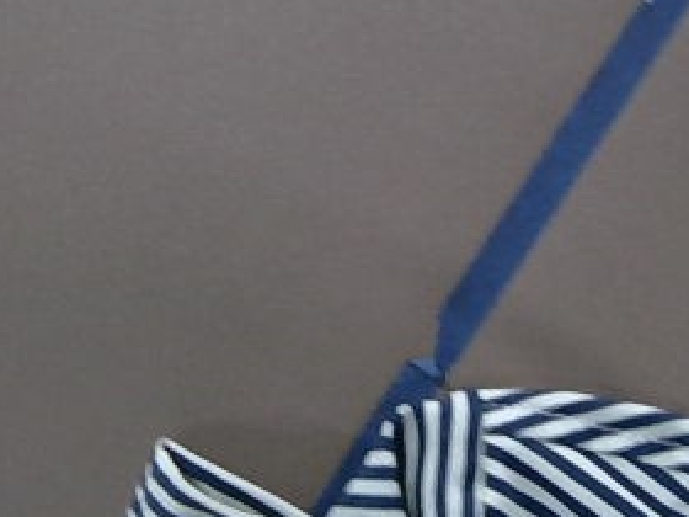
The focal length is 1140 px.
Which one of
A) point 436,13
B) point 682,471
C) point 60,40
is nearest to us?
point 682,471

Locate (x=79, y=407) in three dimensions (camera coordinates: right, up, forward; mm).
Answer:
(-64, -36, 279)

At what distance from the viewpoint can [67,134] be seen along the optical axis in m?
0.285

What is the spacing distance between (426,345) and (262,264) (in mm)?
44

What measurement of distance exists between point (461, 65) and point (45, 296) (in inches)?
4.58

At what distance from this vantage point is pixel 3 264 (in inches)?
11.31

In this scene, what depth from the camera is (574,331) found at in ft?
0.831

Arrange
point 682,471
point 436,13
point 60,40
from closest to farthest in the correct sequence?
point 682,471 < point 436,13 < point 60,40

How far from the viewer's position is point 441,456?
0.835ft

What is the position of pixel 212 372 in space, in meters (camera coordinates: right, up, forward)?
(-0.031, -0.027, 0.273)

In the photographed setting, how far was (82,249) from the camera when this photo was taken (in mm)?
283

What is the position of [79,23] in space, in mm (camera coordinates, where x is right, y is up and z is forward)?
(-66, 59, 286)

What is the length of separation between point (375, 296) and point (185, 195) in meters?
0.053

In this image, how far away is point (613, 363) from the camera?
9.86 inches

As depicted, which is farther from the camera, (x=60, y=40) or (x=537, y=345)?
(x=60, y=40)

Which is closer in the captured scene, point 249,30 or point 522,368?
point 522,368

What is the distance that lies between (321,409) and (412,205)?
5.2cm

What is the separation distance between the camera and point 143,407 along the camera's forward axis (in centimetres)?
27.6

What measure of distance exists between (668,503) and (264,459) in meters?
0.092

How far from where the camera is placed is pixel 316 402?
0.268 metres

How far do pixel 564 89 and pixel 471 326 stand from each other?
5.8 cm

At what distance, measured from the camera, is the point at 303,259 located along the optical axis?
0.270m
